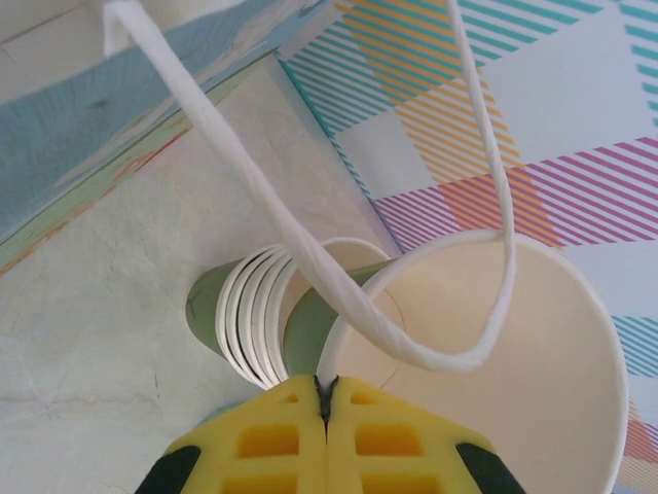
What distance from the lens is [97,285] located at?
0.28 meters

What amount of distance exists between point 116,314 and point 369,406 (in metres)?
0.27

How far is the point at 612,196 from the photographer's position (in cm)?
30.3

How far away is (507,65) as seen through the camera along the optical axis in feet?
0.94

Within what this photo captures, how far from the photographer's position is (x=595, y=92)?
10.41 inches

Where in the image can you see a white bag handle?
(277, 213)

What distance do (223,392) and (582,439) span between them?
27.9 centimetres

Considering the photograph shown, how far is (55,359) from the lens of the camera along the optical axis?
267 mm

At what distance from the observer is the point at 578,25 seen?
0.25 metres

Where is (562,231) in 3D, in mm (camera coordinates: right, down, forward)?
(208, -15, 348)

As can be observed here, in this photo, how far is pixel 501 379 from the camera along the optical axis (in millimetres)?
139

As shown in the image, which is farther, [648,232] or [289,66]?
[289,66]

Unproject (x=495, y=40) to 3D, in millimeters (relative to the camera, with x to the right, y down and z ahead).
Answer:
(120, -145, 280)

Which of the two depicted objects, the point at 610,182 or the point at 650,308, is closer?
the point at 610,182

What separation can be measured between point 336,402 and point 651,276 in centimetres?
36.7

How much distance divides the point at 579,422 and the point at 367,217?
0.35 meters

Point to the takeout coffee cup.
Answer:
[494,360]

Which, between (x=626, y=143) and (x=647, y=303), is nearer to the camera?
(x=626, y=143)

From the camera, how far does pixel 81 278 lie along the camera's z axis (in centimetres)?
27.9
